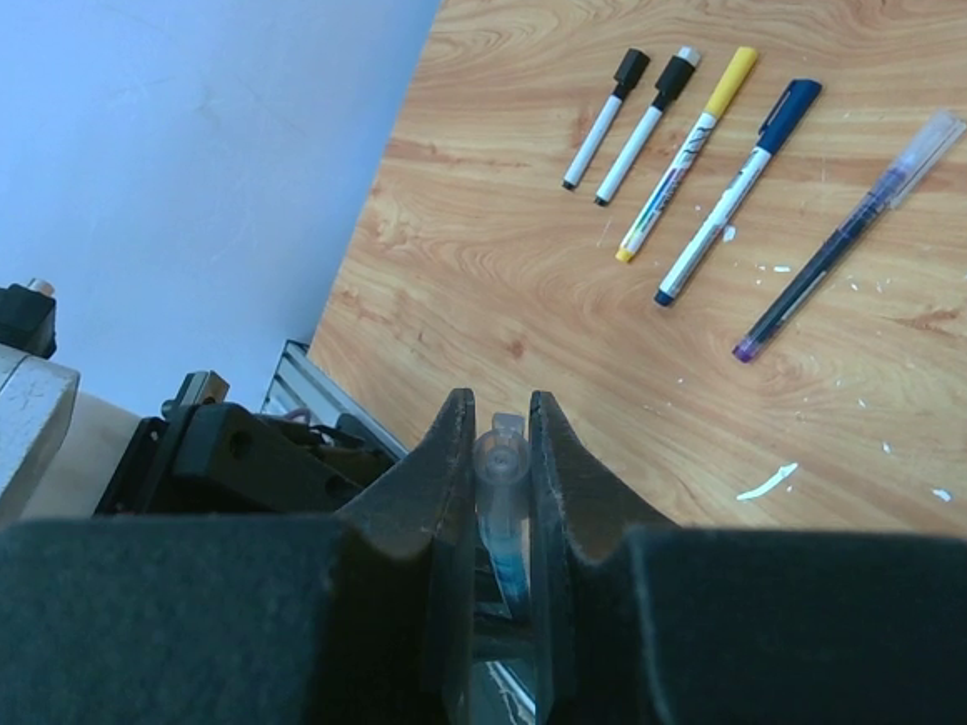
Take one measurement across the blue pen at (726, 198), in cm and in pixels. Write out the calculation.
Real span ~ 13.9 cm
Edges: (656, 299), (810, 80)
Span in pixels = sqrt((810 - 656)**2 + (299 - 80)**2) = 268 px
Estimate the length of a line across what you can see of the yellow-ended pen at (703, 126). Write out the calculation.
Real span ~ 14.0 cm
Edges: (623, 260), (750, 49)
Span in pixels = sqrt((750 - 623)**2 + (260 - 49)**2) = 246 px
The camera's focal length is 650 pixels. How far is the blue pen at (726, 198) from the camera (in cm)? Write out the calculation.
Depth = focal length * real span / span in pixels = 650 * 13.9 / 268 = 33.7 cm
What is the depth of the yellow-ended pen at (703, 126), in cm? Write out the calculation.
Depth = focal length * real span / span in pixels = 650 * 14.0 / 246 = 37.0 cm
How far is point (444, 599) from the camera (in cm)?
6.4
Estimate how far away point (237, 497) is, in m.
0.165
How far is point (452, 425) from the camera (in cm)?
12.0
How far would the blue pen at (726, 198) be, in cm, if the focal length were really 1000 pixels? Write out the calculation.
Depth = focal length * real span / span in pixels = 1000 * 13.9 / 268 = 51.9 cm
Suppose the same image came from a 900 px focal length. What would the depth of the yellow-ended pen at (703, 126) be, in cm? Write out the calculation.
Depth = focal length * real span / span in pixels = 900 * 14.0 / 246 = 51.2 cm
